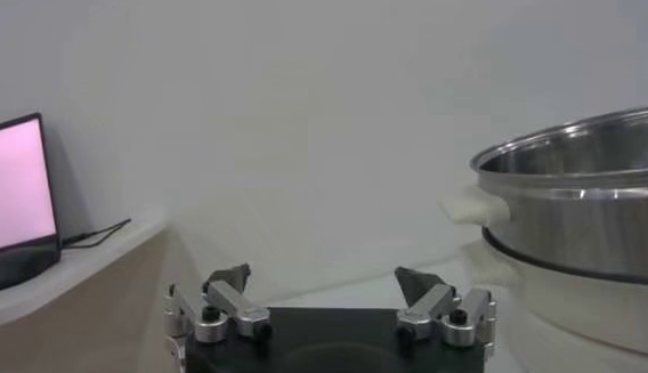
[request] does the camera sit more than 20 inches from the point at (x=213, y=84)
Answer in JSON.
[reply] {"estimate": true}
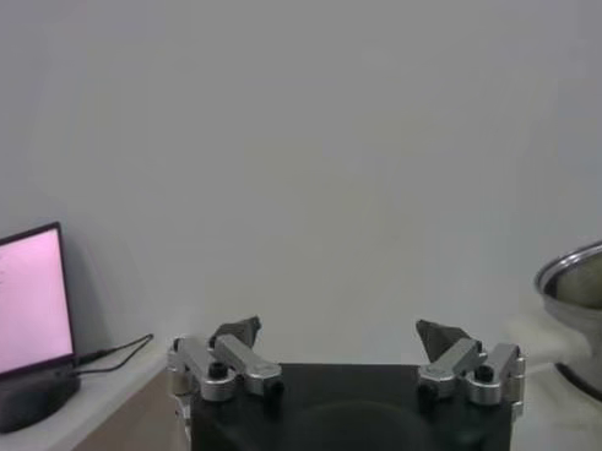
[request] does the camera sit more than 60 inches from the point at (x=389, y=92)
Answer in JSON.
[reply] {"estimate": false}
